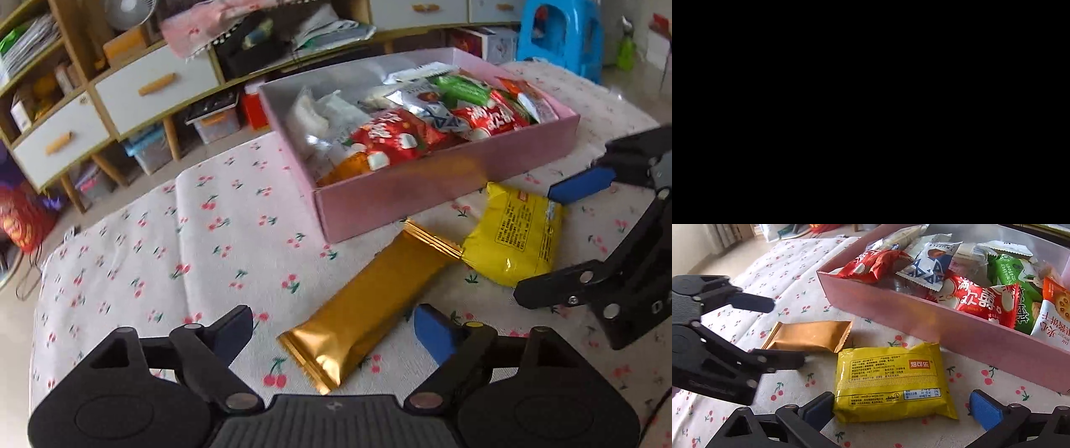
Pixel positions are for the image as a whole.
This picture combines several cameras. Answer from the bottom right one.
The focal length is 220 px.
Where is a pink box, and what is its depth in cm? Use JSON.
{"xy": [962, 338], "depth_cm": 16.1}
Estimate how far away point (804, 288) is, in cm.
26.3
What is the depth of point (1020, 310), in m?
0.149
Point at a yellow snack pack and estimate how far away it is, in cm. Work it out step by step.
Position in the image: (891, 379)
Edges: (835, 384), (946, 380)
Apparent size = √((946 − 835)² + (384 − 380)²) = 111 px
Physical size ≈ 7.6 cm
Distance from the camera = focal length × physical size / apparent size = 220 × 7.6 / 111 = 15.1 cm
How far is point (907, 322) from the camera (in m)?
0.180
